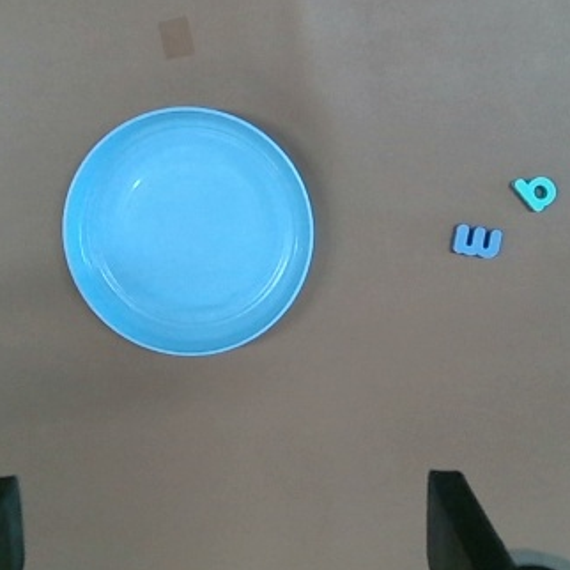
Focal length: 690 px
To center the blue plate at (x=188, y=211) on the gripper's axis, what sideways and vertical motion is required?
left 0.057 meters and up 0.040 meters

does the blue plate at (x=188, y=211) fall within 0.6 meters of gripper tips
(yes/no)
yes

